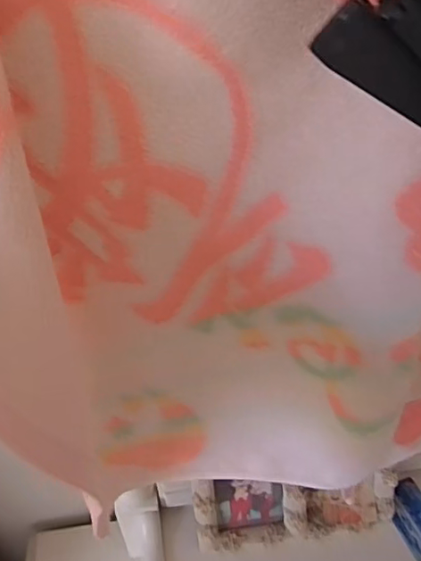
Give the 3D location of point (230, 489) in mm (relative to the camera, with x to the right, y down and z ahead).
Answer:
(20, 228, 623)

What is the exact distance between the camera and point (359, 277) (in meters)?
0.37

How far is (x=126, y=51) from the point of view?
273mm

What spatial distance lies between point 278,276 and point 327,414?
0.15 meters

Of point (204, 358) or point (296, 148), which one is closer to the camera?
point (296, 148)

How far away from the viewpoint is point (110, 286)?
0.38 meters

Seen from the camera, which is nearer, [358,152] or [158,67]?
[158,67]

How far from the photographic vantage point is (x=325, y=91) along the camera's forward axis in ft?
1.01

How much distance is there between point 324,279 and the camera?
1.257ft

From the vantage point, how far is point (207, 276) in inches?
15.60

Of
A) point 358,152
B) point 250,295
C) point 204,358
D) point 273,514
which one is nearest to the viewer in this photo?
point 358,152

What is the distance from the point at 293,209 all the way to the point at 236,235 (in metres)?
0.04

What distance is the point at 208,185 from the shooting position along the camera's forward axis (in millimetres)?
343

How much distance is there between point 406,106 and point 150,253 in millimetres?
190

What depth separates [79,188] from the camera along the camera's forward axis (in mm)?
320

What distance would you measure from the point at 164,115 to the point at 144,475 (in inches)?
15.64

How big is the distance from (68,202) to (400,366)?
26.7 cm

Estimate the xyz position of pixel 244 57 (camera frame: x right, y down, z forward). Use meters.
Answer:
(0.018, -0.121, 0.285)

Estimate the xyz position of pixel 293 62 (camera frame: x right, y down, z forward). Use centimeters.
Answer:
(4.5, -12.2, 29.6)

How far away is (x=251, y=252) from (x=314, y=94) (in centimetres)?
11.8

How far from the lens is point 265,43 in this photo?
0.28m

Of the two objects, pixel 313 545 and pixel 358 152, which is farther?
pixel 313 545

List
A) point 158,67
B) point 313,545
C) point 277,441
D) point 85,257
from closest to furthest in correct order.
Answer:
point 158,67 → point 85,257 → point 277,441 → point 313,545
